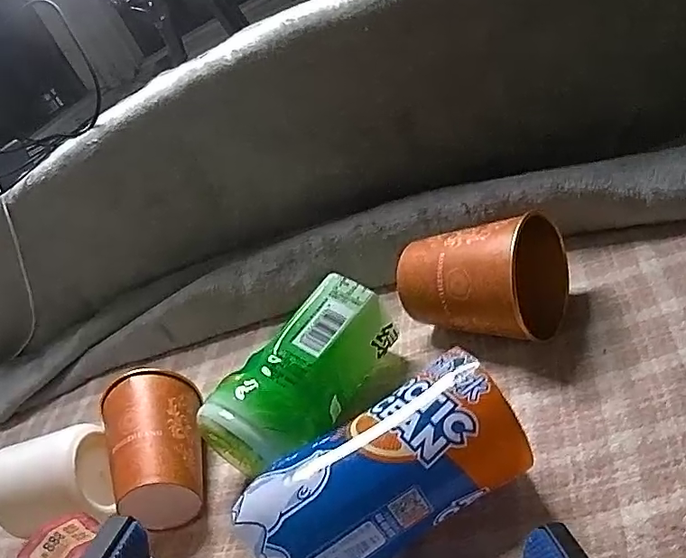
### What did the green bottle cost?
I can't tell its price.

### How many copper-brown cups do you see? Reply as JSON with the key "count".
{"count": 2}

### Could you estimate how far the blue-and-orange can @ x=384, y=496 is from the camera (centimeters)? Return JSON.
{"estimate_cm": 20.7}

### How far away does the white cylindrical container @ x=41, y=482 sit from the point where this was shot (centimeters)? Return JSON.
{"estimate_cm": 30.8}

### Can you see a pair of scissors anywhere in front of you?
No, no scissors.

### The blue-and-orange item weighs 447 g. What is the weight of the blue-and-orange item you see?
The blue-and-orange item weighs 447 g.

